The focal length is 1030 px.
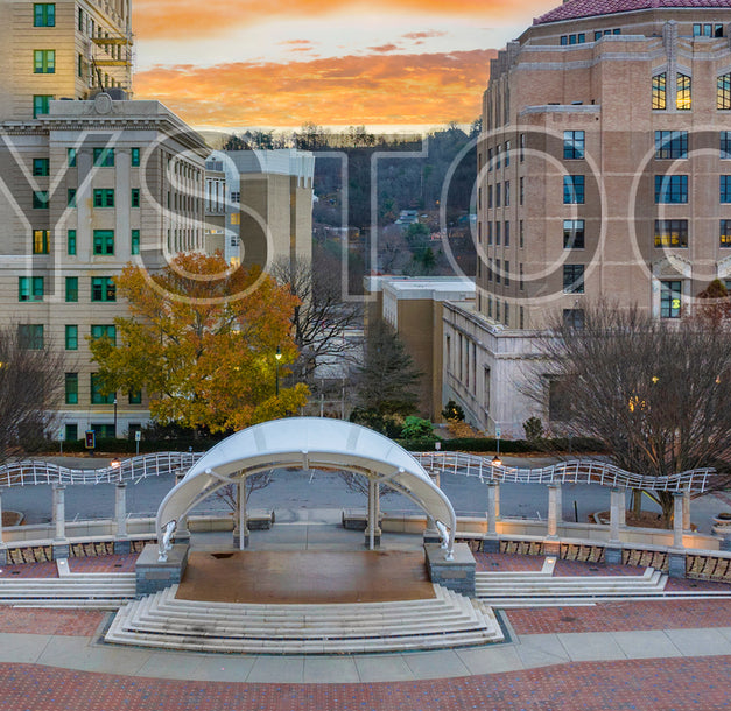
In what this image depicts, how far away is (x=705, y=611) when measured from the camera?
106 ft

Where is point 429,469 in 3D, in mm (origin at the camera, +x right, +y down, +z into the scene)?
(2596, 4610, 44889)

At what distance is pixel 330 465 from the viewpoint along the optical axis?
1262 inches

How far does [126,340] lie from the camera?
48295 mm

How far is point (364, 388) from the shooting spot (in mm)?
63513

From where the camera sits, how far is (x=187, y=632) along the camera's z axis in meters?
28.9

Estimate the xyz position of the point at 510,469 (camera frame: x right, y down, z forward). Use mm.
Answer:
(5879, 4521, 44504)

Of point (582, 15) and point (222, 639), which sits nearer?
point (222, 639)

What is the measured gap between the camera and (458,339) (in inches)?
2758

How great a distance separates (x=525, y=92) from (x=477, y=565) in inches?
1343

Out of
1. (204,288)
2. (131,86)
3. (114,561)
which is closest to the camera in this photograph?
(114,561)

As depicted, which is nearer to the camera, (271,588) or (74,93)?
(271,588)

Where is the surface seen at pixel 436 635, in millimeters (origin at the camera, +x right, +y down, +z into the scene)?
(1809, 7344, 29141)

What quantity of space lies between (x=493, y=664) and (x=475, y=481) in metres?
18.7

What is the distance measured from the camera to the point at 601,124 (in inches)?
2290

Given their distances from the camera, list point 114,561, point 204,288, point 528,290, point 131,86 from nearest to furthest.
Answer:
point 114,561 < point 204,288 < point 528,290 < point 131,86

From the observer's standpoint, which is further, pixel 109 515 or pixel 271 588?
pixel 109 515

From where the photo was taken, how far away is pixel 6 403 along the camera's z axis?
39.2 meters

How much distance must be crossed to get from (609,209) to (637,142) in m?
4.05

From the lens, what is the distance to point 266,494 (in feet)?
147

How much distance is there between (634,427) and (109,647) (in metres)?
21.0

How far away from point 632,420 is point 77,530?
2065cm

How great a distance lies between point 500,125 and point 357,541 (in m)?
37.5
